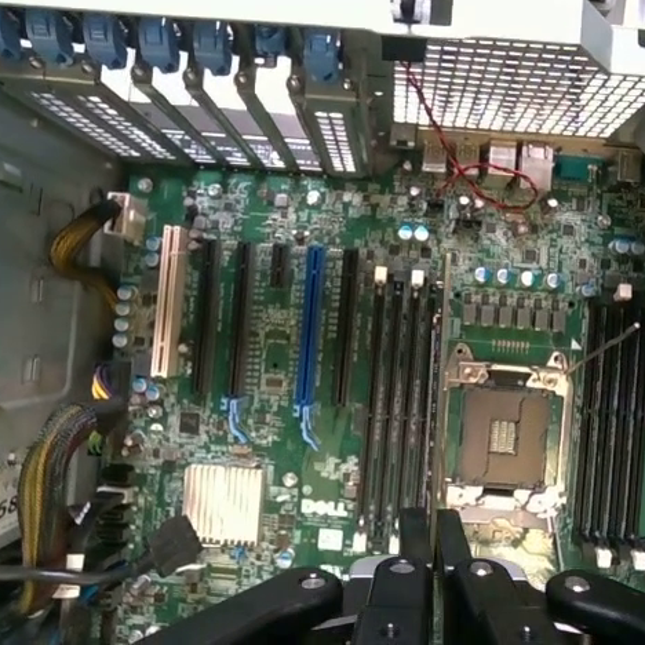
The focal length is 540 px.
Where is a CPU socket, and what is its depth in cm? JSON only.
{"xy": [503, 438], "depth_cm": 31.4}
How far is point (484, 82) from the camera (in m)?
0.23
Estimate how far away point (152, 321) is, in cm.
31.8
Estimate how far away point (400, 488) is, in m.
0.31
